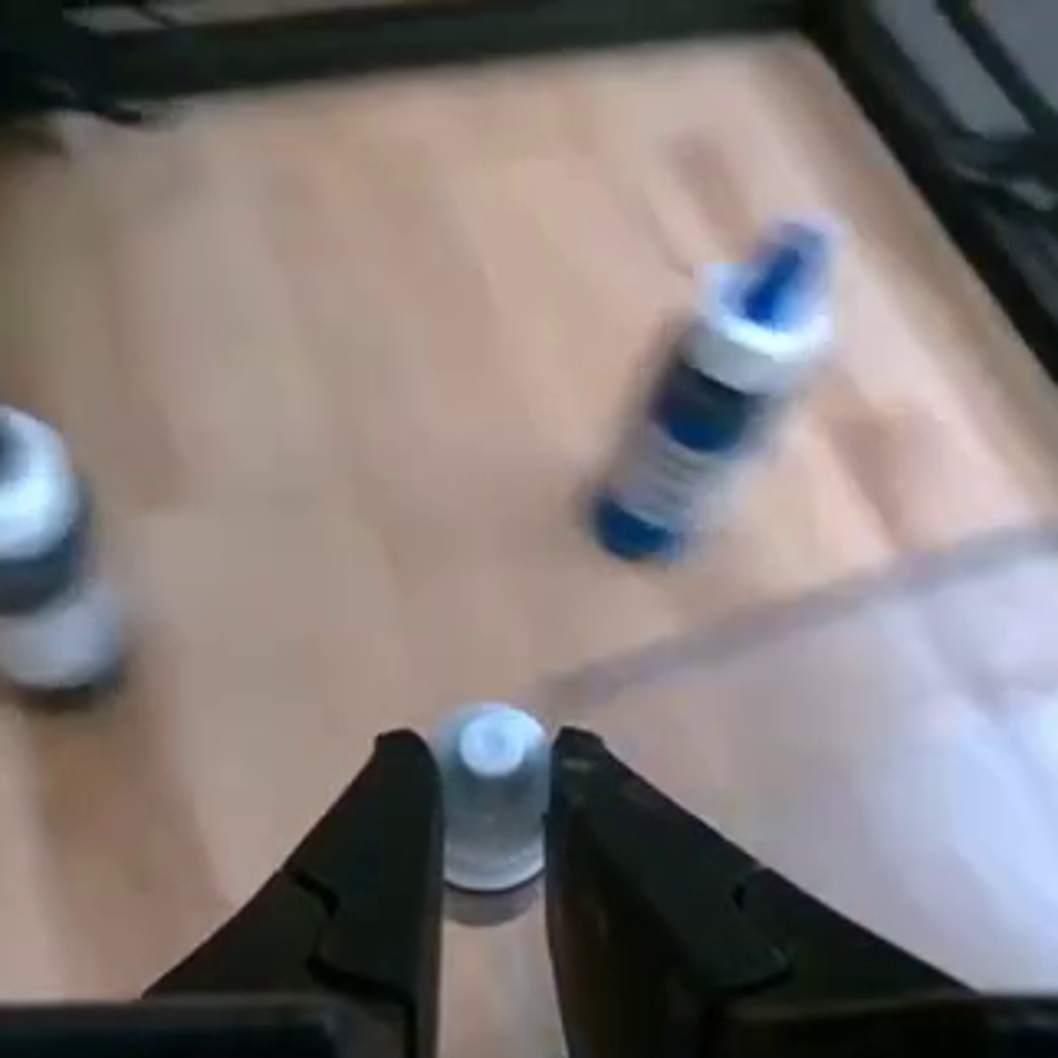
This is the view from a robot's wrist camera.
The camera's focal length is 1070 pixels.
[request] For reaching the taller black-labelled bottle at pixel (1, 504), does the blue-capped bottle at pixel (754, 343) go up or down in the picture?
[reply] down
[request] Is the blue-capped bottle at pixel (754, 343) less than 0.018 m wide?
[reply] nope
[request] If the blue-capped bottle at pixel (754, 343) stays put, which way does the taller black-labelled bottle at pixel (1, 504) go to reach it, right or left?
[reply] right
